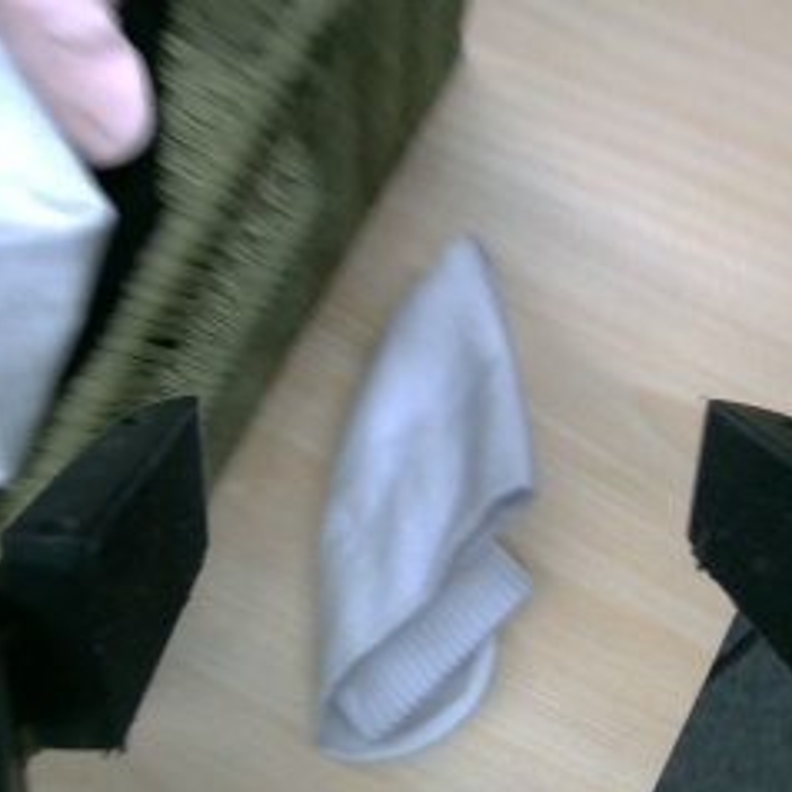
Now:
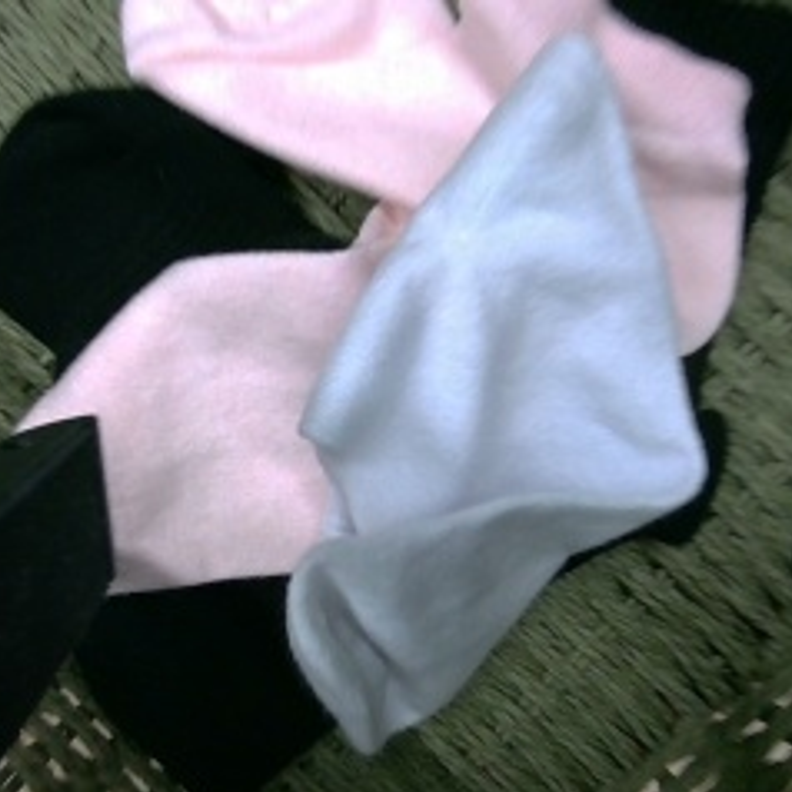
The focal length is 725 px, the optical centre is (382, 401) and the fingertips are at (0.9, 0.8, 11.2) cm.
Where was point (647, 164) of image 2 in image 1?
[56, 42]
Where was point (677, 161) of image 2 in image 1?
[79, 36]
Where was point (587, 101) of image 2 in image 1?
out of view
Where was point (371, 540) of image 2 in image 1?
out of view
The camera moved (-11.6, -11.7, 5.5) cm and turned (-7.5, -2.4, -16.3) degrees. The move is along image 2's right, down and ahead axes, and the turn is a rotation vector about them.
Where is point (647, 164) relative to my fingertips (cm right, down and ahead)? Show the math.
Same point in image 1: (56, 42)
Lens distortion: small
Corrected for the turn = (56, 42) rotated by (7.5, 2.4, 16.3) degrees = (200, -159)
Shift in x = 200 - 647 = -447 px
Pixels from centre = 200 - 382 = -182 px
Depth = (focal length * move right - pixels from centre * move ahead) / shift = (725 * (-11.6) - (-182) * 5.5) / (-447) = (-8410 - (-1001)) / (-447) = -7409 / (-447) = 16.6 cm
Right of the camera = (x - centre x) * depth / focal length = (647 - 382) * 16.6 / 725 = 6.1 cm
Down from the camera = (y - centre y) * depth / focal length = (164 - 401) * 16.6 / 725 = -5.4 cm
From the fingertips = (right, down, depth) - fingertips = (6.1, -5.4, 16.6) - (0.9, 0.8, 11.2) = (5.2, -6.2, 5.4) cm
If I closed now, would that point be between the fingertips? no
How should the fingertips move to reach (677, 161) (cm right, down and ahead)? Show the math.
Same point in image 1: (79, 36)
Lens distortion: small
Corrected for the turn = (79, 36) rotated by (7.5, 2.4, 16.3) degrees = (225, -159)
Shift in x = 225 - 677 = -452 px
Pixels from centre = 225 - 382 = -157 px
Depth = (focal length * move right - pixels from centre * move ahead) / shift = (725 * (-11.6) - (-157) * 5.5) / (-452) = (-8410 - (-863.5)) / (-452) = -7546.5 / (-452) = 16.7 cm
Right of the camera = (x - centre x) * depth / focal length = (677 - 382) * 16.7 / 725 = 6.8 cm
Down from the camera = (y - centre y) * depth / focal length = (161 - 401) * 16.7 / 725 = -5.5 cm
From the fingertips = (right, down, depth) - fingertips = (6.8, -5.5, 16.7) - (0.9, 0.8, 11.2) = (5.9, -6.3, 5.5) cm
If I closed now, would that point be between the fingertips? no
